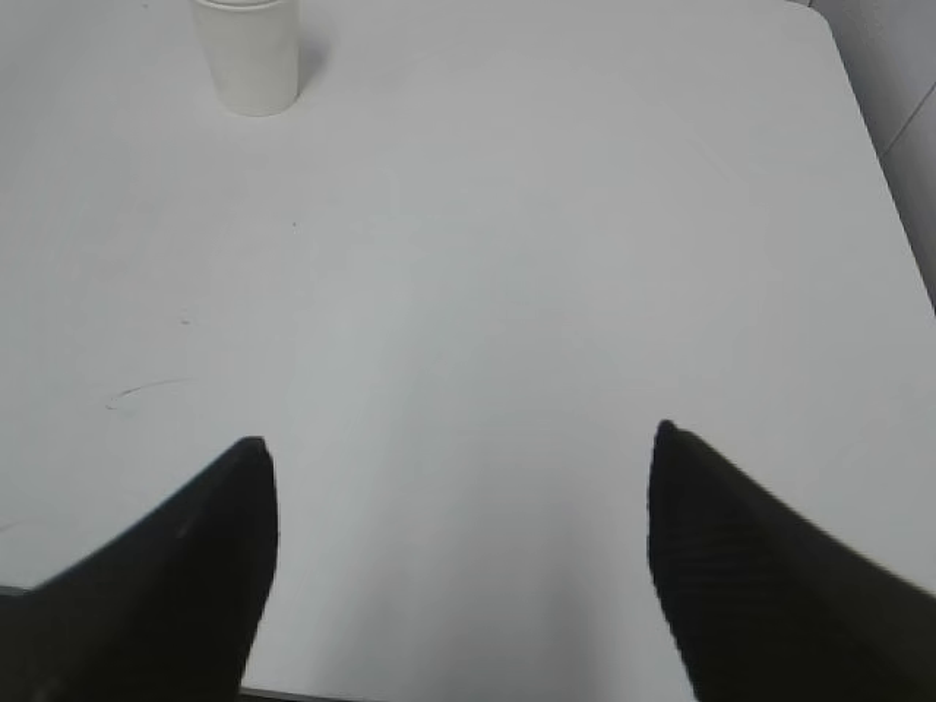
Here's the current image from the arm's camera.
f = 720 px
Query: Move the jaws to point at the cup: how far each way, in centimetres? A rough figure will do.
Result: 12 to the left, 4 up
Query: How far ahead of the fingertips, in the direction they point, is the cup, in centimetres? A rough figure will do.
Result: 37
